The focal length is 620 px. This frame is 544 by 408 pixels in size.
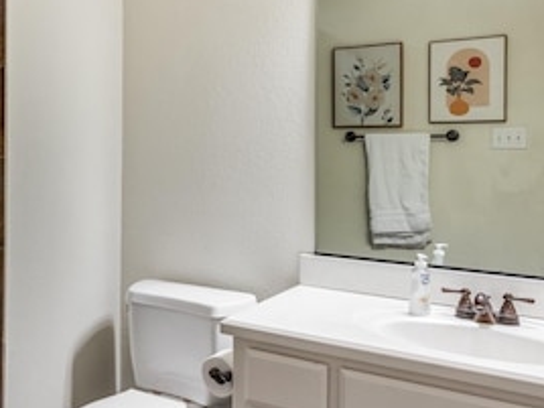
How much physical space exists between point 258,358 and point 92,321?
100 cm

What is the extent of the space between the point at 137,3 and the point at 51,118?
64cm

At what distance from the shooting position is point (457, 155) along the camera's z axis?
2.03 meters

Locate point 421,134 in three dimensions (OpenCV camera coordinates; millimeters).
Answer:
(439, -220, 2070)

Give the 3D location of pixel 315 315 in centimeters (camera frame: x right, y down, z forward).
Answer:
(10, 30, 183)

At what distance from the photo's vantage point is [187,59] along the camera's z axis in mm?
2357

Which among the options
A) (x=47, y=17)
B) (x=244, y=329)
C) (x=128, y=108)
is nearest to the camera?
(x=244, y=329)

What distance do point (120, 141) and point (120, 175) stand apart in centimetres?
14

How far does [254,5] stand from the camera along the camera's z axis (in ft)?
7.35

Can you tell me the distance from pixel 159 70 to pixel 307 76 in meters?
0.61

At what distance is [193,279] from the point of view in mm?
2411

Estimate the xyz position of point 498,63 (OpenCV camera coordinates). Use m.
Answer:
(0.63, -0.41, 1.96)

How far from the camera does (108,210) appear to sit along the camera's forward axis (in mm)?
2471

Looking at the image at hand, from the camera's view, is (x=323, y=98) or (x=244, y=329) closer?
(x=244, y=329)

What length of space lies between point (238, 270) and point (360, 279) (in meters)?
0.44

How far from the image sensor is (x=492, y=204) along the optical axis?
2001 mm

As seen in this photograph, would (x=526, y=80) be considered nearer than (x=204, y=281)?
Yes

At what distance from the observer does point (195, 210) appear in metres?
2.39

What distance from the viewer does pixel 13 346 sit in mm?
2056

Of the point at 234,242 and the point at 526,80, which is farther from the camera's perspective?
the point at 234,242

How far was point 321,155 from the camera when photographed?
2191 millimetres

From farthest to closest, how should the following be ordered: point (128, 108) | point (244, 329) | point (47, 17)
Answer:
point (128, 108) → point (47, 17) → point (244, 329)

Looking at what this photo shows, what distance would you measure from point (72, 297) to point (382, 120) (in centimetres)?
128
